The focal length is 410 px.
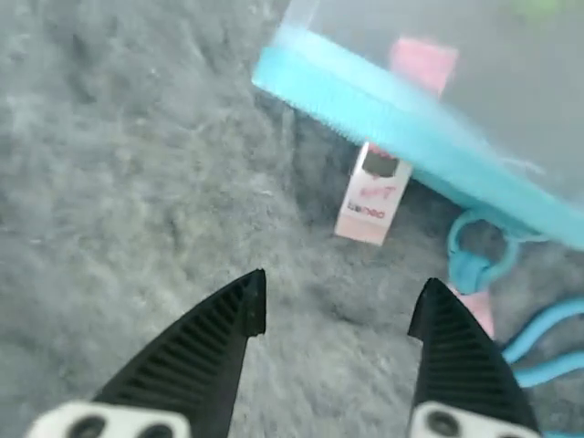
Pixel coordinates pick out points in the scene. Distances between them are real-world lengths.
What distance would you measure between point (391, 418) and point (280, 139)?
0.384ft

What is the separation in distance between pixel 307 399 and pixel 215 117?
113mm

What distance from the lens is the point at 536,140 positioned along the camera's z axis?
0.441ft

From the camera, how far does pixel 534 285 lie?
5.82 inches

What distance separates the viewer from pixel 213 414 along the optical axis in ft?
0.28

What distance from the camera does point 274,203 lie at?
14.4 centimetres

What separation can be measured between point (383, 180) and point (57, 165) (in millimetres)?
113

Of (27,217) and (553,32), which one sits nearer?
(553,32)

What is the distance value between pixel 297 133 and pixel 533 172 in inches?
3.12

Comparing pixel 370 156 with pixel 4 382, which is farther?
pixel 4 382

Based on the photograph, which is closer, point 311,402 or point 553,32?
point 553,32

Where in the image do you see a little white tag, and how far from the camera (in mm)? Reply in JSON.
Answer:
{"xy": [370, 195], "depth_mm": 135}

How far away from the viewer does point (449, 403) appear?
0.262ft

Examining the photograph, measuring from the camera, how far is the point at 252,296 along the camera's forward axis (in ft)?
0.38

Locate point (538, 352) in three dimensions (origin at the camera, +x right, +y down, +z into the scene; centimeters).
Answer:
(8.9, 5.0, 15.4)

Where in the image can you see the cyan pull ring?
(479, 260)

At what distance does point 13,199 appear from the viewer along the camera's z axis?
149mm

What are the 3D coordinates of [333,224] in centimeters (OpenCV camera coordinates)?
(1.1, 0.2, 14.5)

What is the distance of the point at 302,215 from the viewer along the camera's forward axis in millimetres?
145
